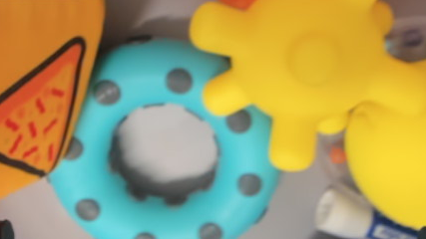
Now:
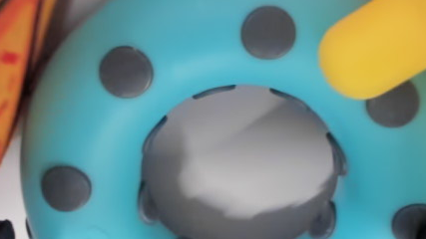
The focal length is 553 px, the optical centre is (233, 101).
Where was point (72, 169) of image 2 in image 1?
[74, 138]
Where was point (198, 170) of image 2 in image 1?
[144, 147]
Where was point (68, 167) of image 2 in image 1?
[72, 137]
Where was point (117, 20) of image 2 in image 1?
[104, 66]
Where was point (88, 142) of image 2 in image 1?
[83, 126]
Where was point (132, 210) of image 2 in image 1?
[103, 164]
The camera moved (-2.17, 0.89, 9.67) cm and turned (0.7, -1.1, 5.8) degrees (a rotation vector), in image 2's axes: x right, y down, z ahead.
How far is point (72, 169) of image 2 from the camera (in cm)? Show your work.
Same point in image 1: (74, 138)
Lens distortion: small
Corrected for the turn = (74, 138) rotated by (-0.7, 1.1, -5.8) degrees = (90, 160)
Shift in x = 90 - 72 = 18 px
Pixels from centre = 90 - 233 = -143 px
Depth = (focal length · move right - pixels from centre · move ahead) / shift = (553 · (-2.17) - (-143) · 9.67) / 18 = (-1200.01 - (-1382.81)) / 18 = 182.8 / 18 = 10.2 cm
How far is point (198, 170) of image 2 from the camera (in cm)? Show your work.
Same point in image 1: (144, 147)
Lens distortion: small
Corrected for the turn = (144, 147) rotated by (-0.7, 1.1, -5.8) degrees = (160, 162)
Shift in x = 160 - 198 = -38 px
Pixels from centre = 160 - 233 = -73 px
Depth = (focal length · move right - pixels from centre · move ahead) / shift = (553 · (-2.17) - (-73) · 9.67) / (-38) = (-1200.01 - (-705.91)) / (-38) = -494.1 / (-38) = 13.0 cm
